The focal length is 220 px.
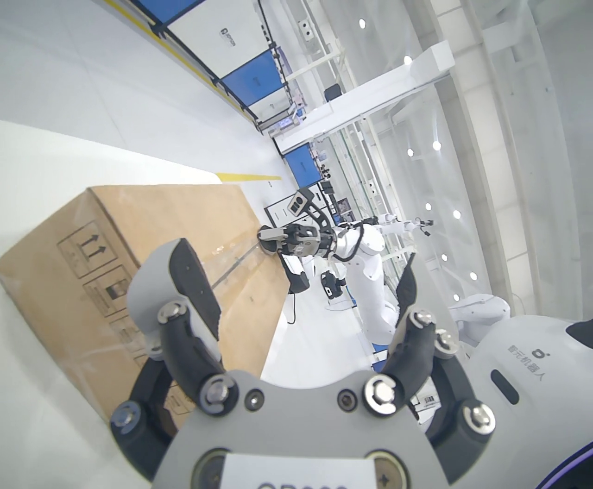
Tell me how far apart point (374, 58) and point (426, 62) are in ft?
5.161

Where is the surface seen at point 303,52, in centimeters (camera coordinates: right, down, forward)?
(-1.0, -462.4, 513.9)

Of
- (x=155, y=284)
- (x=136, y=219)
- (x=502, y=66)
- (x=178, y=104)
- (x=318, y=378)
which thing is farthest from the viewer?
(x=502, y=66)

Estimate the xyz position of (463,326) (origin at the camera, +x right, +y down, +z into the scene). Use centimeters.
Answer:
(42.9, 22.1, 57.8)

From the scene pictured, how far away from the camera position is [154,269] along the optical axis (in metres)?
0.086

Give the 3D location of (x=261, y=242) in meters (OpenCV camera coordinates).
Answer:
(-0.078, -0.004, 0.421)

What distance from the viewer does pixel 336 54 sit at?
202.14 inches

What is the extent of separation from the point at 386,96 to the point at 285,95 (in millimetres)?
2218

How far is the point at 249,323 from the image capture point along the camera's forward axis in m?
0.268

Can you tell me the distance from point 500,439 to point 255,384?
0.503 meters

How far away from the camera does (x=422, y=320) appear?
0.079 m

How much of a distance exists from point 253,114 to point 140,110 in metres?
3.877

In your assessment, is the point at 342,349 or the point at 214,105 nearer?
the point at 214,105

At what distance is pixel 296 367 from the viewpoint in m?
2.229

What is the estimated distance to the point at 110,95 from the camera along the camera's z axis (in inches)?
49.69

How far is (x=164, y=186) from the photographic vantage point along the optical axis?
22.9cm

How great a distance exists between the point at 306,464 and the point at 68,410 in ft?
0.946

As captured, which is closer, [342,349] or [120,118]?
[120,118]

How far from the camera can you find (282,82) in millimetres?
4159

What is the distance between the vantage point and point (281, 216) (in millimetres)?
3208

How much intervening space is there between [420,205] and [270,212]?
513.4 cm

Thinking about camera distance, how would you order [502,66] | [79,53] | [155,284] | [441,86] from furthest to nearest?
[441,86]
[502,66]
[79,53]
[155,284]

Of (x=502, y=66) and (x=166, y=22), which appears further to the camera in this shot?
(x=502, y=66)
